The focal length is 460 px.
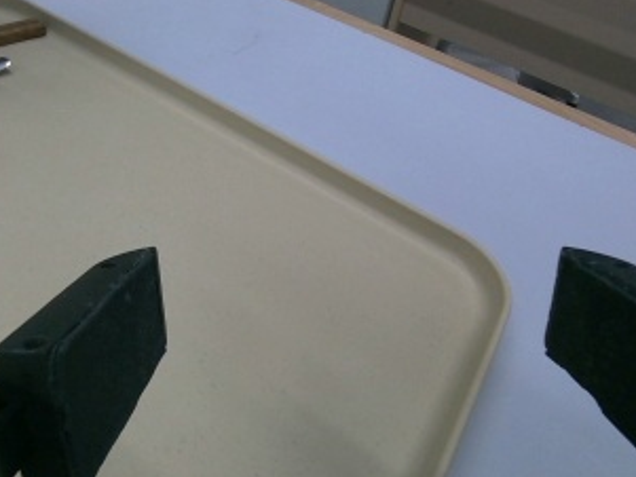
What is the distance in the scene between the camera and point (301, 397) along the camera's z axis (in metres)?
0.15

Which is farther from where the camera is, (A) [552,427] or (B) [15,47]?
(B) [15,47]

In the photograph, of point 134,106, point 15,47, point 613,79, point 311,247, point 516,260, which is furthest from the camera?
point 613,79

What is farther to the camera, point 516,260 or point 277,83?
point 277,83

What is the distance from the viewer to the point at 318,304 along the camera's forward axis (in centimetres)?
18.1

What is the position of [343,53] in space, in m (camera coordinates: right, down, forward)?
(0.020, -0.151, 0.374)

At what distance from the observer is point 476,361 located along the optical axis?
0.17 m

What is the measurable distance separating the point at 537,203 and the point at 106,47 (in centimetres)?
27.5

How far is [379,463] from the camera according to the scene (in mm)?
141

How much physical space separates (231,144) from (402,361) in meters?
0.14

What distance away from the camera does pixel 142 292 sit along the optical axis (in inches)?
3.39

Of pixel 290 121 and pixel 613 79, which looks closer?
pixel 290 121

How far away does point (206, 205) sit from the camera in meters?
0.21

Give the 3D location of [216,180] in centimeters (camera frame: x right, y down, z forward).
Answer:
(-4.9, -2.8, 22.3)

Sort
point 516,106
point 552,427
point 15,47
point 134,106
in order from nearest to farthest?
point 552,427, point 134,106, point 15,47, point 516,106

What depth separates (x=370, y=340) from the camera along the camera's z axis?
0.17 m

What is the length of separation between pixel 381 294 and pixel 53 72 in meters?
0.23

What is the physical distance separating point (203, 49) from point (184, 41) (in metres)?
0.02

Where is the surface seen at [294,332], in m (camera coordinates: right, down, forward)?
(-0.009, 0.035, 0.170)

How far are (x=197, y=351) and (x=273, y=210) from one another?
3.19 inches

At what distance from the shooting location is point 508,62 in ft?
4.38

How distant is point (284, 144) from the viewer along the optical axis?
240 millimetres

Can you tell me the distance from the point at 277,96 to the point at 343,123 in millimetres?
48
